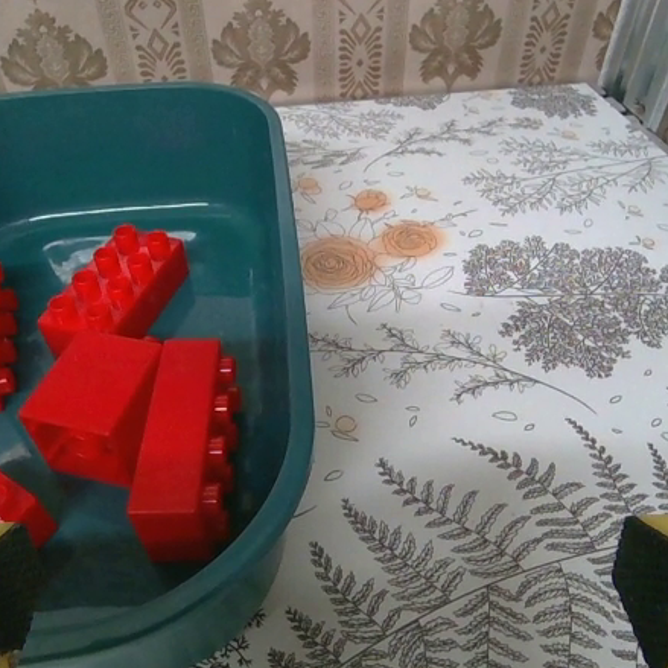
Q1. The red lego located at (120, 292) would end up on which side, left or right, if the picture were turned through 360°?
A1. Left

Q2. Which side of the small red plastic brick located at (82, 417) would you tap to send it toward the middle of the picture, left or right?
A2. Left

Q3. Would you be wrong to say the red lego located at (120, 292) is in neither the centre nor the right of the picture?
A3. No

